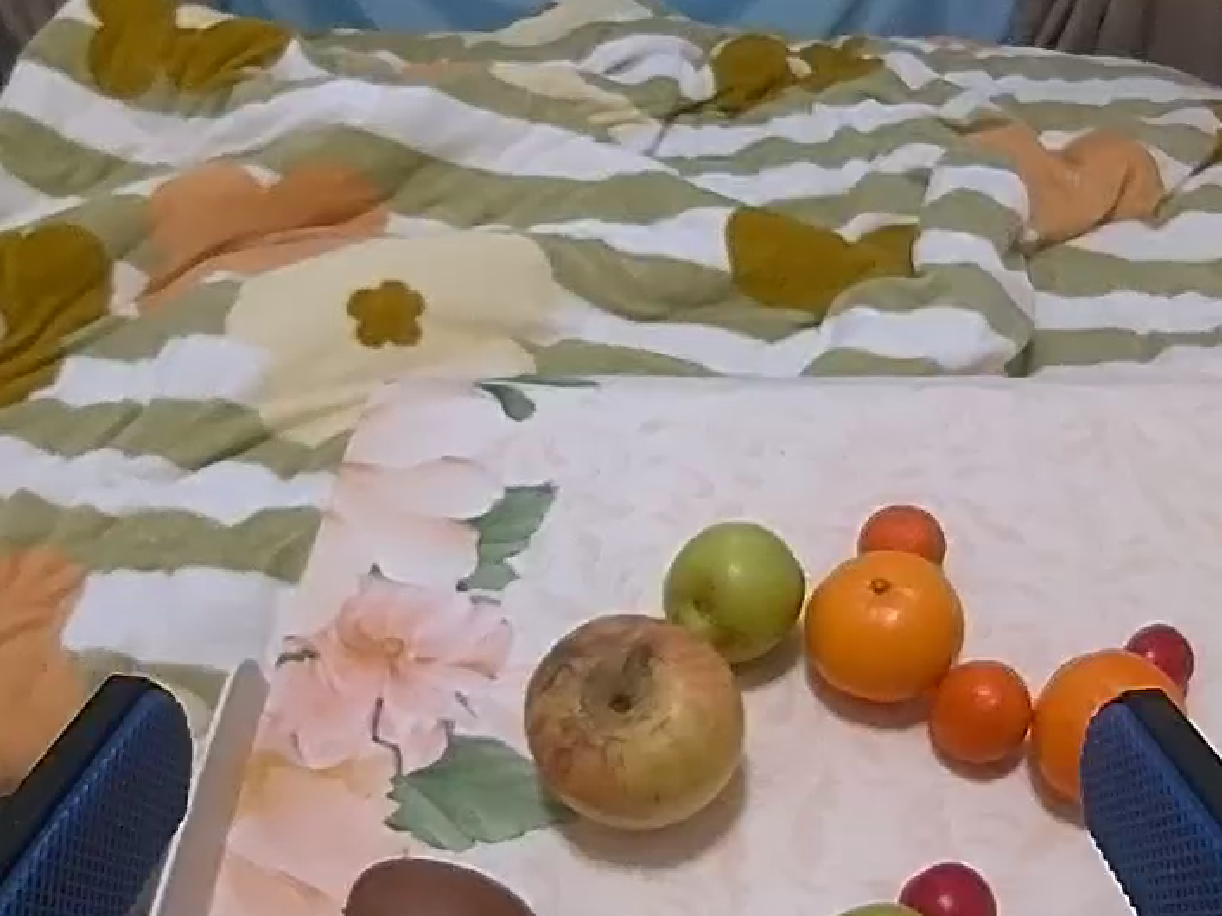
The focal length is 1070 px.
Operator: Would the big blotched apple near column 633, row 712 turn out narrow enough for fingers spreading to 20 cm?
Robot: yep
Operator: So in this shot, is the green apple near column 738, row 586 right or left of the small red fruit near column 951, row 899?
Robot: left
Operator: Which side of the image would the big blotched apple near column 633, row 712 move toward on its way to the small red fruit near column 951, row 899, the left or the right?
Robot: right
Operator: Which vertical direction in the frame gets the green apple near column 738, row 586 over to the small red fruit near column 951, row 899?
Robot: down
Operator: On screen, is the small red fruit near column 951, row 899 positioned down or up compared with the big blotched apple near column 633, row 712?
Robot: down
